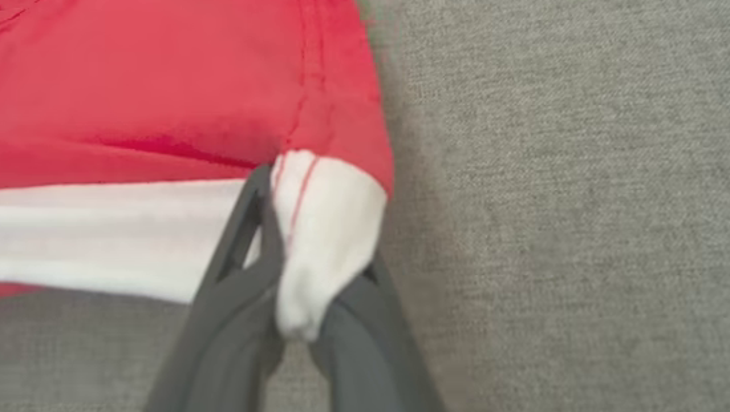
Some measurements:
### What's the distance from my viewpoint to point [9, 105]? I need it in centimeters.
Point [9, 105] sits about 20 centimeters away.

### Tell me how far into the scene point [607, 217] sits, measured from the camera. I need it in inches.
It's roughly 6 inches from the lens.

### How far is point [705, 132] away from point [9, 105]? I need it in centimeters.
Just about 20 centimeters.

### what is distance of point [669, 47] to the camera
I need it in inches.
Looks like 7 inches.

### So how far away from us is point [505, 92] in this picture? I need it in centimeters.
Depth: 18 centimeters.

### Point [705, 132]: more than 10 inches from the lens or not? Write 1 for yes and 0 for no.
0

